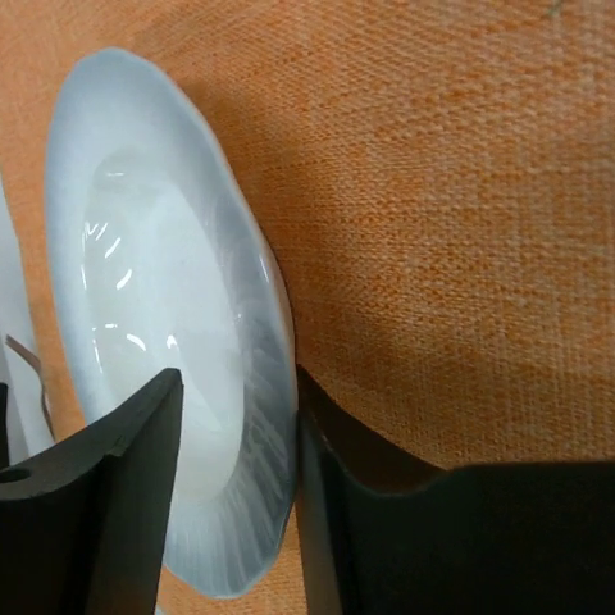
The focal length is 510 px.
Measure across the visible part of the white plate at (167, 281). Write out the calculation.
Physical size: about 16.6 cm
Opposite edges: (101, 51), (247, 589)
Size in pixels = sqrt((247 - 101)^2 + (589 - 51)^2) = 557 px
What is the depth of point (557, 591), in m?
0.03
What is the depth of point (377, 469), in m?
0.07
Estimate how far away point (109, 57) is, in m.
0.16
